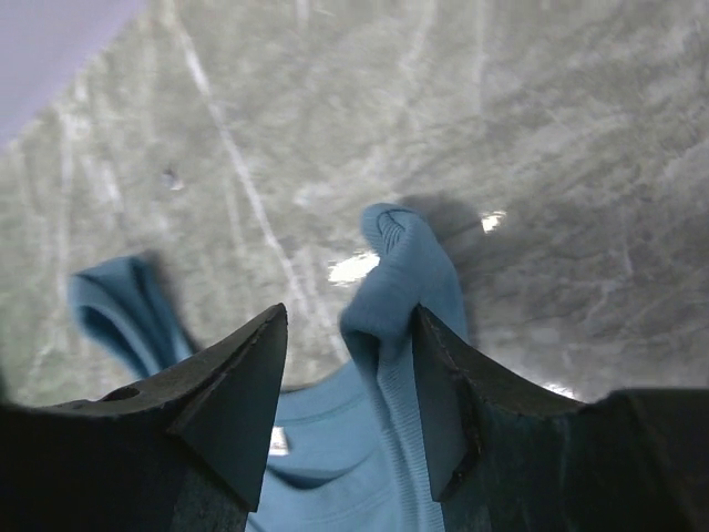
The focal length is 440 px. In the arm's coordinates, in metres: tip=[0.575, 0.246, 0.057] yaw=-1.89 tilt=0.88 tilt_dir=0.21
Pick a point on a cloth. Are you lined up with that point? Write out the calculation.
Cloth: at (352, 473)
Going straight down, the gripper lands at: (347, 317)
Gap right in the image ≈ -0.020 m
Gap up in the image ≈ -0.086 m
Image right, in the arm's axes = (cos(yaw), sin(yaw)) = (cos(-1.89), sin(-1.89)) = (-0.314, -0.949)
Image up, in the arm's axes = (-sin(yaw), cos(yaw)) = (0.949, -0.314)
Move = gap right × image right + gap up × image up = -0.020 × (-0.314, -0.949) + (-0.086) × (0.949, -0.314) = (-0.075, 0.046) m
New position = tip + move = (0.575, 0.246) + (-0.075, 0.046) = (0.500, 0.292) m
Length of the move = √((-0.075)² + 0.046²) = 0.088 m
Lined up (within 0.02 m)? 0.088 ≥ 0.02, so no
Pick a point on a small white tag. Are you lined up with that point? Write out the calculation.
Small white tag: at (281, 451)
Going straight down, the gripper lands at: (347, 317)
Gap right in the image ≈ -0.063 m
Gap up in the image ≈ -0.087 m
Image right, in the arm's axes = (cos(yaw), sin(yaw)) = (cos(-1.89), sin(-1.89)) = (-0.314, -0.949)
Image up, in the arm's axes = (-sin(yaw), cos(yaw)) = (0.949, -0.314)
Move = gap right × image right + gap up × image up = -0.063 × (-0.314, -0.949) + (-0.087) × (0.949, -0.314) = (-0.063, 0.087) m
New position = tip + move = (0.575, 0.246) + (-0.063, 0.087) = (0.512, 0.333) m
Length of the move = √((-0.063)² + 0.087²) = 0.107 m
Lined up (within 0.02 m)? 0.107 ≥ 0.02, so no
